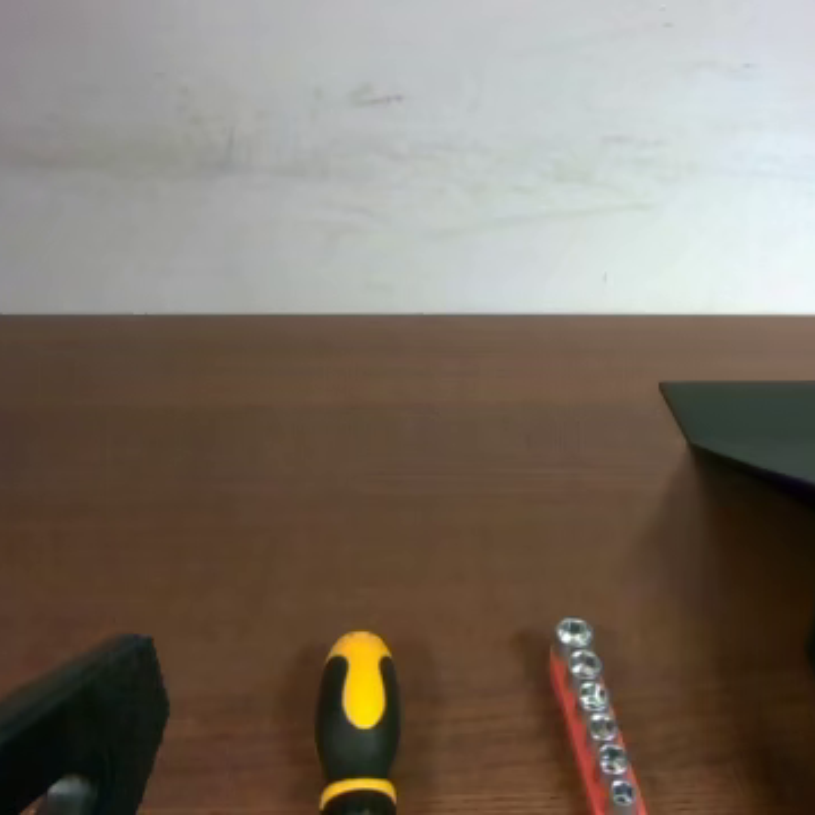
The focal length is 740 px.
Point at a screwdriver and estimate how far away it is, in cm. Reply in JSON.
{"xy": [356, 732], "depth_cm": 24.4}
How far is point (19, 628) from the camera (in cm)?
31.1
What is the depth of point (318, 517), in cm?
38.4
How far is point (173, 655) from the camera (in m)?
0.303
